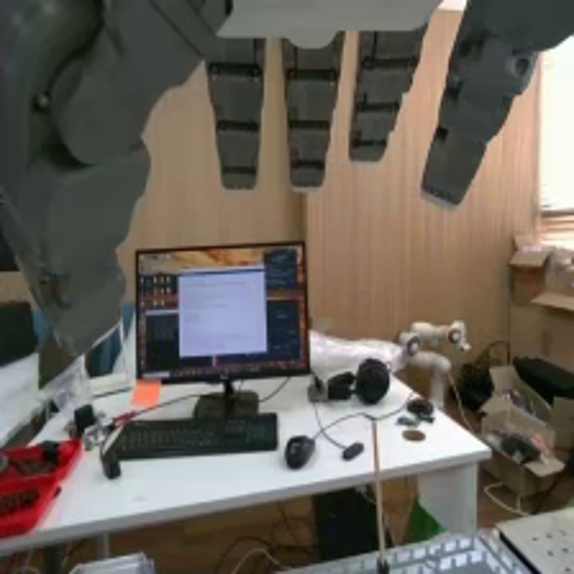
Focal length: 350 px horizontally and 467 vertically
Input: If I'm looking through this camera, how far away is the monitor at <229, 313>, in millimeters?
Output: 1103 mm
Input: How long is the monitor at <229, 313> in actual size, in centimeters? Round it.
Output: 53 cm
